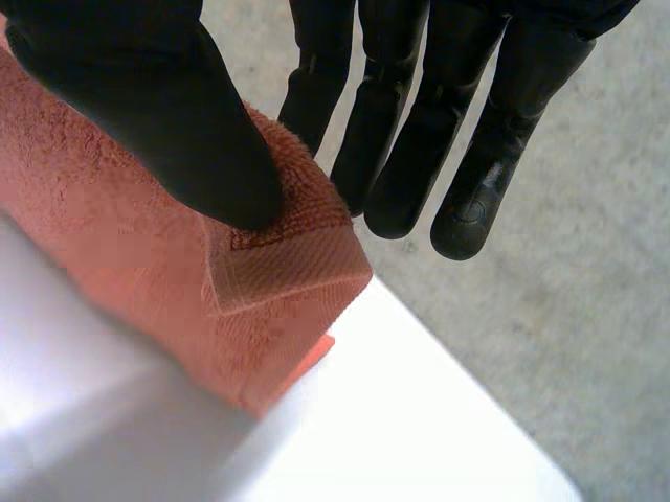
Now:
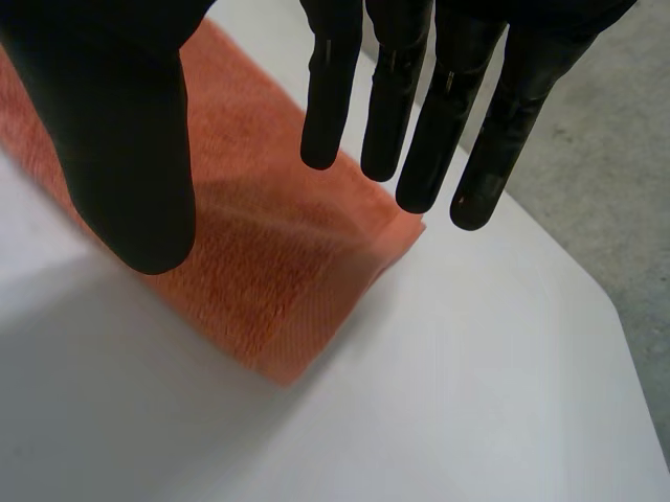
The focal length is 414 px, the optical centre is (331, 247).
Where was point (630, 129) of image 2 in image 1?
[582, 331]
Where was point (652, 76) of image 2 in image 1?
[595, 288]
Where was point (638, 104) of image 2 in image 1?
[586, 310]
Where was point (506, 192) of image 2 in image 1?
[472, 379]
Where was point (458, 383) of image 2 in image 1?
out of view
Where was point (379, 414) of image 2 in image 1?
out of view
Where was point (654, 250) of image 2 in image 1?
[618, 448]
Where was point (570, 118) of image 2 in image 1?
[527, 315]
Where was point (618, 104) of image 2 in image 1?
[569, 308]
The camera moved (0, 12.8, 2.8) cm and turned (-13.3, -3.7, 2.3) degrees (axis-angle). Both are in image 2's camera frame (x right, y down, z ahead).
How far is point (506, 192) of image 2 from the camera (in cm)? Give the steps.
In image 1: (472, 379)
Lens distortion: small
Without the rotation = (472, 379) rotated by (13.3, 3.7, -2.3) degrees = (499, 275)
Shift in y = 275 - 192 = 83 px
Pixels from centre = 275 - 247 = 28 px
Depth = (focal length * move down - pixels from centre * move ahead) / shift = (414 * 12.8 - 28 * 2.8) / 83 = (5299.2 - 78.4) / 83 = 5220.8 / 83 = 62.9 cm
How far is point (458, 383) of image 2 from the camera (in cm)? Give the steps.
In image 1: out of view, so can't triangulate
Depth ~ 24.5 cm
